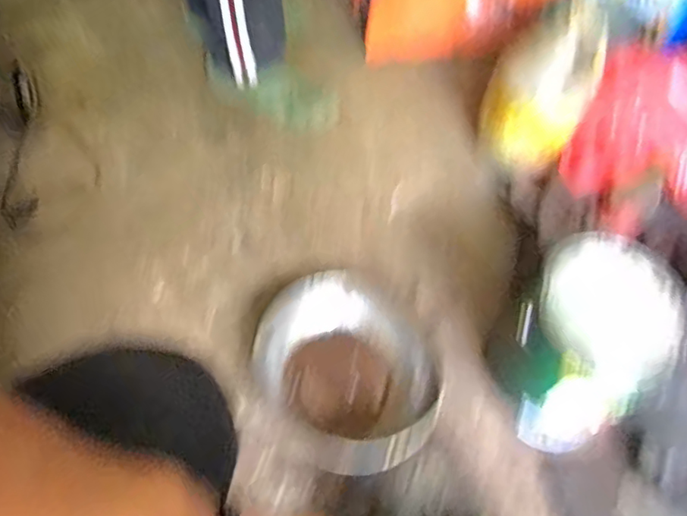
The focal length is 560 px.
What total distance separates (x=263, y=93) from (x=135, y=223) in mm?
356

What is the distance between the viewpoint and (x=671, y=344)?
2.413 ft

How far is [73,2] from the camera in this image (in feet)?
4.94

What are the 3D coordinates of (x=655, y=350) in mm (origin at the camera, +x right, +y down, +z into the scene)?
(367, 107, 741)

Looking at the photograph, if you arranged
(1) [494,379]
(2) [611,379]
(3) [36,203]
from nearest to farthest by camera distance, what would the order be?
(2) [611,379] → (1) [494,379] → (3) [36,203]

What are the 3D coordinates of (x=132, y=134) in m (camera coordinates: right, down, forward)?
(-0.418, -0.243, 1.055)

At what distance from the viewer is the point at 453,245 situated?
38.92 inches

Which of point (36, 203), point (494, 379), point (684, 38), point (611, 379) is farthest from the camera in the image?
point (684, 38)

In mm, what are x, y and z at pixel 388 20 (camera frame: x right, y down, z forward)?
(92, -503, 1179)

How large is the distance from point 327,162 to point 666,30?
0.67 meters

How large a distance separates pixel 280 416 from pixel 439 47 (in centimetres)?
83.0

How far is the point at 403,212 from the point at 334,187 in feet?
0.43

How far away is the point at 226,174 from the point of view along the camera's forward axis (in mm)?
1017

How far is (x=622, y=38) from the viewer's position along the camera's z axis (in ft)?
3.56

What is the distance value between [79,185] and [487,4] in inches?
35.25

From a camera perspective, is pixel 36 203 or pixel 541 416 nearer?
pixel 541 416

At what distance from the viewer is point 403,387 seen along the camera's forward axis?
788mm

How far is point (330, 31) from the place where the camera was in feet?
4.09

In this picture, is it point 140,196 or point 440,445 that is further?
point 140,196

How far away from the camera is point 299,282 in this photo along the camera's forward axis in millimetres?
832

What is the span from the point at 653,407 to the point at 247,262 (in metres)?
0.61

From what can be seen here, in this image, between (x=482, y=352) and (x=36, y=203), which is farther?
(x=36, y=203)

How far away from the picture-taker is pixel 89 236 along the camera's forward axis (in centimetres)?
96.5
